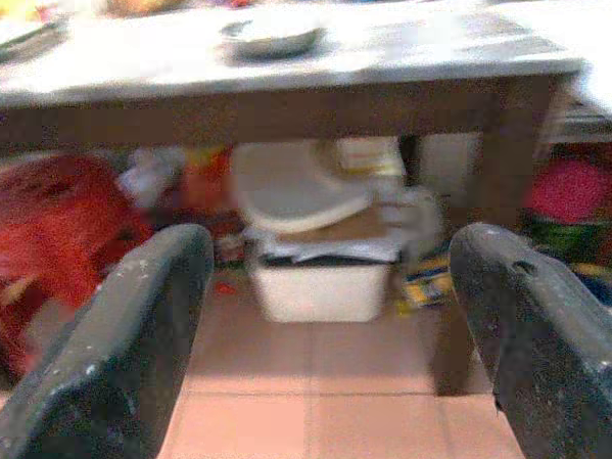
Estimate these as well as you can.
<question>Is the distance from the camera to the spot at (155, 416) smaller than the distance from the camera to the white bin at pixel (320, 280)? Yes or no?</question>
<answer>Yes.</answer>
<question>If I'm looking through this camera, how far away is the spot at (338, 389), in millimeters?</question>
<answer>Approx. 934 mm.</answer>
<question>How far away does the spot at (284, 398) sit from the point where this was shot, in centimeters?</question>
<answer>Approx. 93.0 cm.</answer>
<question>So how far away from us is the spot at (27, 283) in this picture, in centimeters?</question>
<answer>Approx. 99.4 cm.</answer>
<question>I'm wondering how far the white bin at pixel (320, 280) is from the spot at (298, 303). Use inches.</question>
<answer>Approx. 4.1 in.</answer>
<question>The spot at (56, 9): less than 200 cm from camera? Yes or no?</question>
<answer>Yes.</answer>
